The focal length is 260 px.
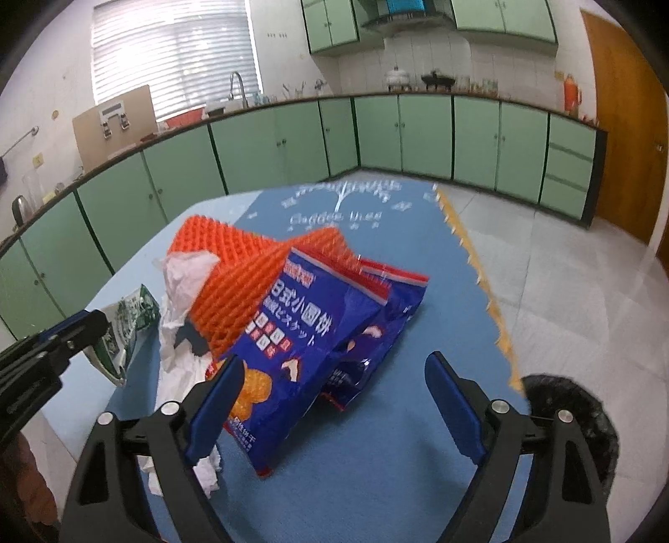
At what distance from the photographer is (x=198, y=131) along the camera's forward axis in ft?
3.775

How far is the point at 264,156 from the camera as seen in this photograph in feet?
5.125

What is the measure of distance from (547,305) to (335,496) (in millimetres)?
1098

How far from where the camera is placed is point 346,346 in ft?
0.398

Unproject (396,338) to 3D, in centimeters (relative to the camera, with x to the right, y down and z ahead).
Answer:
(4.2, 3.6, 17.0)

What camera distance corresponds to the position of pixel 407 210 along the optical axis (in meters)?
0.345

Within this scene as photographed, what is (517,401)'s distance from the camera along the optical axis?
12.4cm

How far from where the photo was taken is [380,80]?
2.070 meters

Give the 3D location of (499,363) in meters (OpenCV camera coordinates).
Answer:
(0.118, 0.056, 0.150)

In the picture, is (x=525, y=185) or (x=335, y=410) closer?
(x=335, y=410)

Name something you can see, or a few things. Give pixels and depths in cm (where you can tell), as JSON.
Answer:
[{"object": "dark bin", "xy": [589, 413]}, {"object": "blue biscuit bag", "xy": [301, 334], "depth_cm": 14.2}]

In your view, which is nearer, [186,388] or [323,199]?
[186,388]

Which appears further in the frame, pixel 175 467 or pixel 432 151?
pixel 432 151

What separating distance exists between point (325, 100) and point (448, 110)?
0.990m

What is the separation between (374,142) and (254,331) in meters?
2.371

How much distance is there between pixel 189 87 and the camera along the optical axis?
4.301 feet

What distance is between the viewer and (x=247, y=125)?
1358mm

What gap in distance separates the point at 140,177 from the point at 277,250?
1.430 metres
